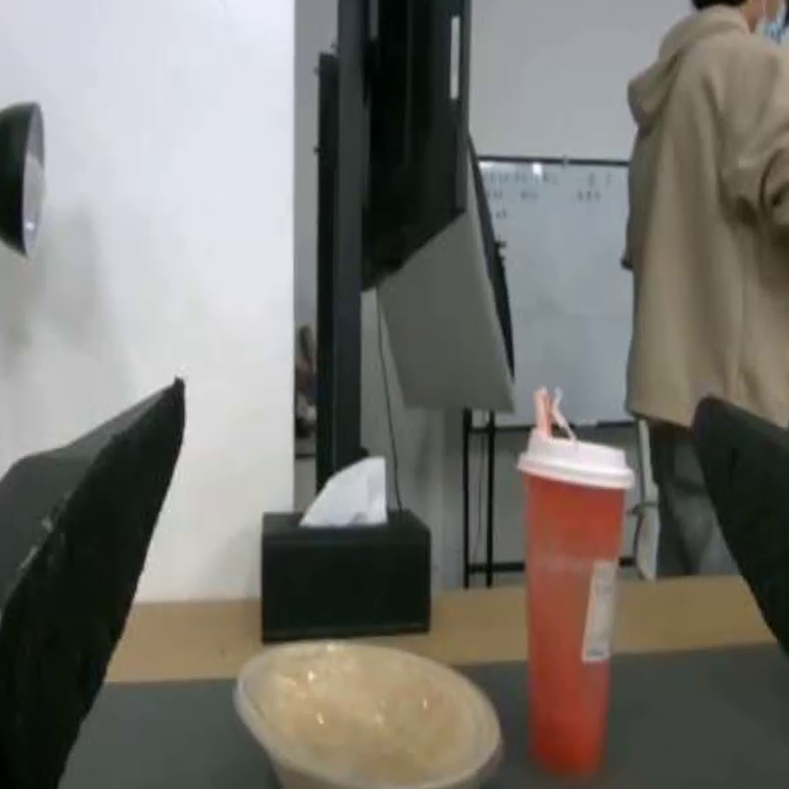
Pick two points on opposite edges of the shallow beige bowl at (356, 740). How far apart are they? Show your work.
Physical size ~ 15.2 cm
Edges: (257, 740), (500, 740)
Size in pixels = 500 - 257 = 243 px
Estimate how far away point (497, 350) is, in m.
1.83
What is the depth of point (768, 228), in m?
1.29
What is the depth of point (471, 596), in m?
0.89
